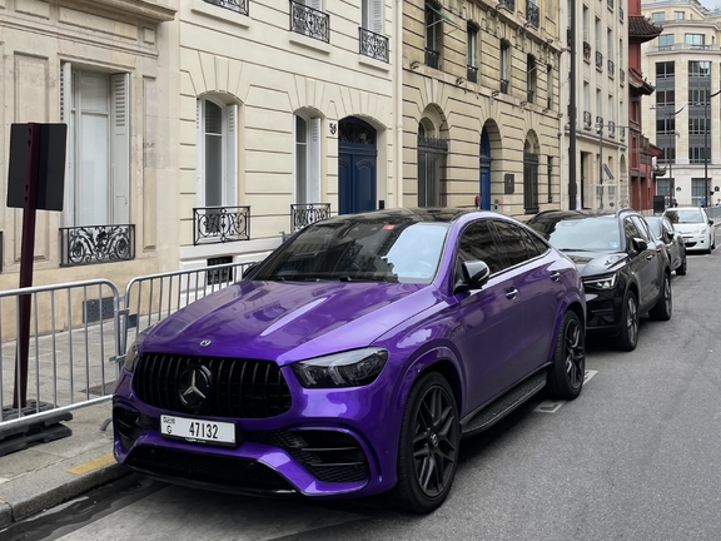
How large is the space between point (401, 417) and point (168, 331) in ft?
5.00

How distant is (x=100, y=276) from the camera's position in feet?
36.8

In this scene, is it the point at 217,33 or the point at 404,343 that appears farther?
the point at 217,33

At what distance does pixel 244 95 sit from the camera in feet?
46.6

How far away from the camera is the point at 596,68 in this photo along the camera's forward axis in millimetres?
40336

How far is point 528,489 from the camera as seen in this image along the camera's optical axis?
5158 millimetres

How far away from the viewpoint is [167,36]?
1244 centimetres

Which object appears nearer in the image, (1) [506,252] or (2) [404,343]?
(2) [404,343]

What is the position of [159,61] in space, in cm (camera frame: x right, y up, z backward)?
(-307, 319, -1235)

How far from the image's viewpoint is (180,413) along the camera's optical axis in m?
4.51

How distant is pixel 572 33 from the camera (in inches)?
989

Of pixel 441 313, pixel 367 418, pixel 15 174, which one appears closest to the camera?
pixel 367 418

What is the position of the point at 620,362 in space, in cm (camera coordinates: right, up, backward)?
(297, -105, -929)

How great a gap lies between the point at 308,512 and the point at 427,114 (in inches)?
735

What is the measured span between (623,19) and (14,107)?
43336 millimetres

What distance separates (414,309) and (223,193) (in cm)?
979

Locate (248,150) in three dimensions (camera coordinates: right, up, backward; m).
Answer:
(-1.99, 2.12, -14.37)

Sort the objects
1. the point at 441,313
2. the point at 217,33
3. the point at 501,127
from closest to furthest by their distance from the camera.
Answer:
the point at 441,313 < the point at 217,33 < the point at 501,127

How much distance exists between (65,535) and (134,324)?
232cm

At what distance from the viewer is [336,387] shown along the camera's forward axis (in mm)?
4299

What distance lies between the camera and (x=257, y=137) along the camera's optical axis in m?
14.6

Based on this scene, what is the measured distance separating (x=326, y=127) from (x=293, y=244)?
10.9 m

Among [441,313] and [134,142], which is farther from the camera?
[134,142]
